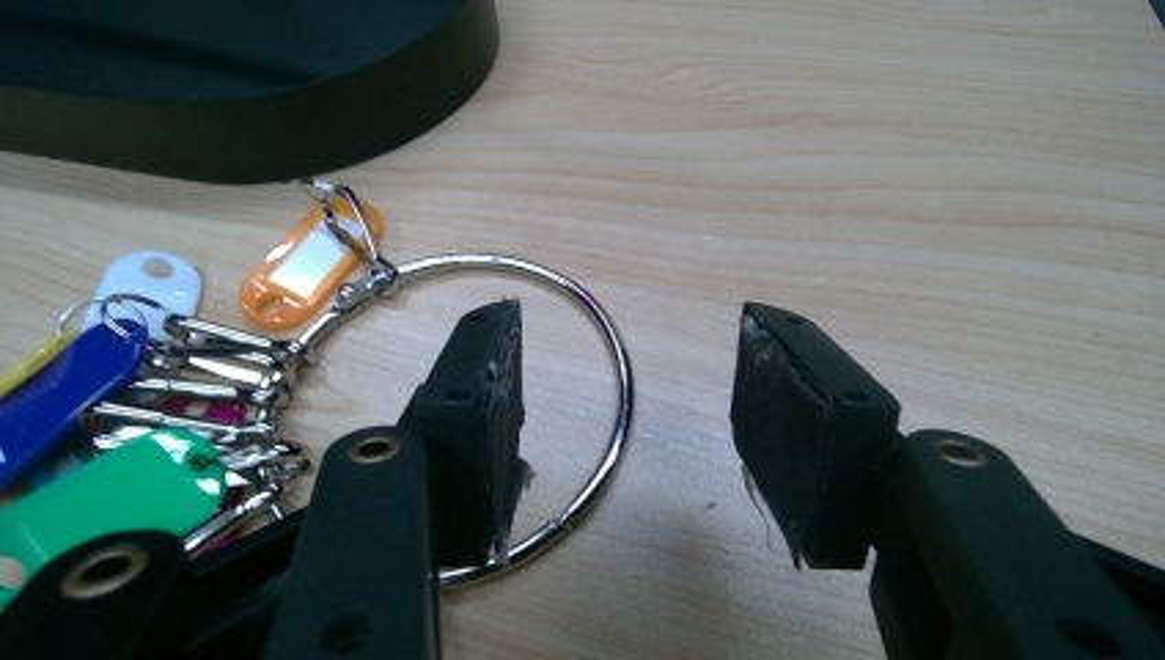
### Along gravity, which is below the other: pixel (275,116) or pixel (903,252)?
pixel (903,252)

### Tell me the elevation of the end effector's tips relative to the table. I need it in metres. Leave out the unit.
0.029

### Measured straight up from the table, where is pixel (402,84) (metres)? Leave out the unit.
0.021

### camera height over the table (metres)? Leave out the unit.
0.125

